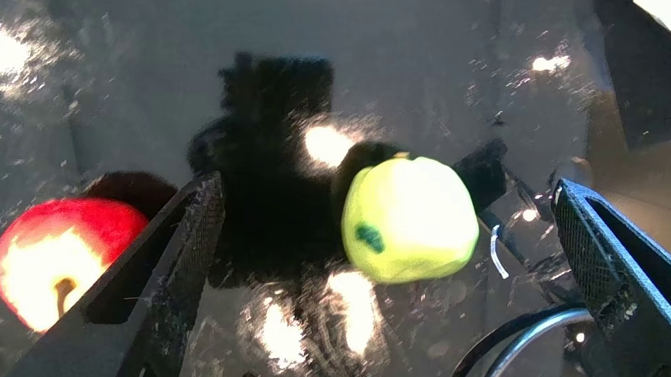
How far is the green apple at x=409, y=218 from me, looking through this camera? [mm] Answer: About 100mm
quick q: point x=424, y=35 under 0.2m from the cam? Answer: Yes
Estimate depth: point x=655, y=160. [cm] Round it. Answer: About 14cm
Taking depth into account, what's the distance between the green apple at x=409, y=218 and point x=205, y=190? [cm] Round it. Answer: About 5cm
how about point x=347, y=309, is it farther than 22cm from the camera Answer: No
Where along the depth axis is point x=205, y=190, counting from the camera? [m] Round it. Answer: About 0.11m
